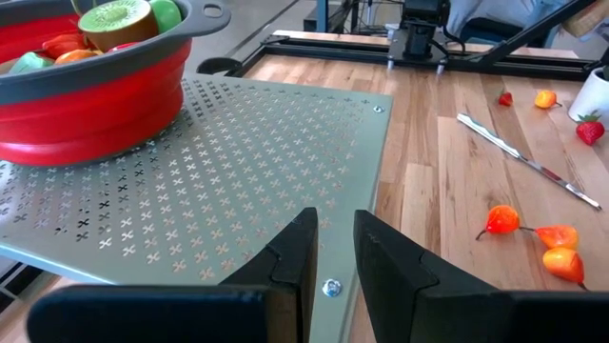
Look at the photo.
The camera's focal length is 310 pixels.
camera range to the point at [422, 39] (metres) ... 0.668
the point at [466, 142]/the point at [246, 65] closer to camera ... point at [466, 142]
depth order the point at [467, 277] vs the point at [564, 191] - farther ... point at [564, 191]
deeper object, the point at [249, 57] vs the point at [551, 268] ... point at [249, 57]
dist the point at [249, 57] to the point at [564, 191] (metres) ... 0.664
